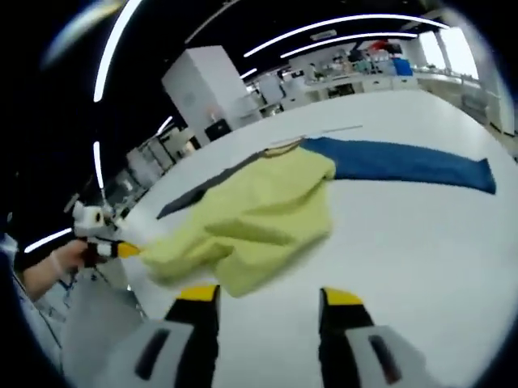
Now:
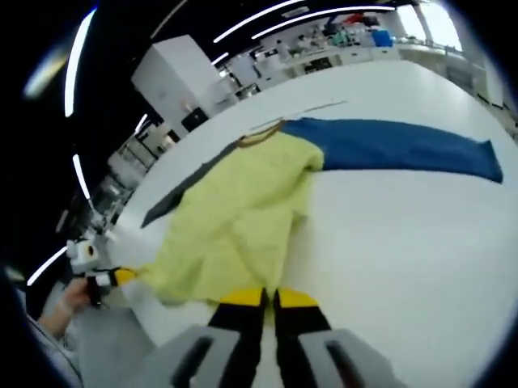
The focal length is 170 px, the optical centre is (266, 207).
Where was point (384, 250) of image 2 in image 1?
[384, 244]
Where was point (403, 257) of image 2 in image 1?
[401, 250]
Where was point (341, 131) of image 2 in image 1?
[355, 150]
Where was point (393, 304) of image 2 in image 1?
[392, 290]
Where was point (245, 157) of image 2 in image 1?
[267, 166]
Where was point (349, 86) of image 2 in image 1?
[367, 112]
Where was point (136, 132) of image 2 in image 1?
[158, 132]
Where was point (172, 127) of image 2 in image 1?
[195, 134]
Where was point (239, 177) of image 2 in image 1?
[260, 181]
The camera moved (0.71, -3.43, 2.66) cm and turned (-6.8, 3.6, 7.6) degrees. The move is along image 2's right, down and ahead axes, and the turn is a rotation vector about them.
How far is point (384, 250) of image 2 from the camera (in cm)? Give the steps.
Same point in image 1: (384, 244)
Lens distortion: too large to triangulate
Depth by eye ≈ 12.4 cm
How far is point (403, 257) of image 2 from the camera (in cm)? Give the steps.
Same point in image 1: (401, 250)
Lens distortion: too large to triangulate
Depth by eye ≈ 10.9 cm
